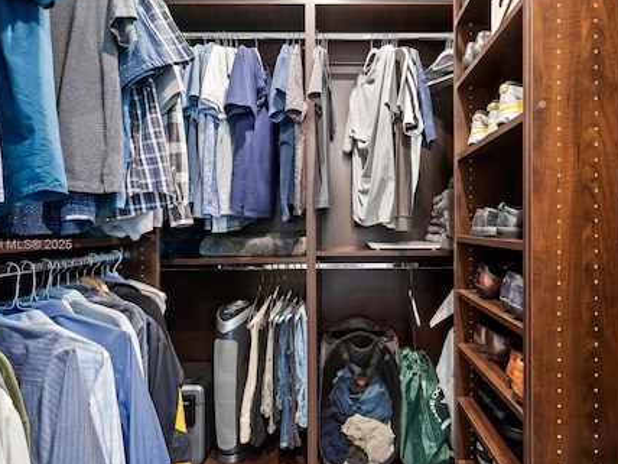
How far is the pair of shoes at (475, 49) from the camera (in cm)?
157.0
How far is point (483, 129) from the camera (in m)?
1.573
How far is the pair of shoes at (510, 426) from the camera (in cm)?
139.1
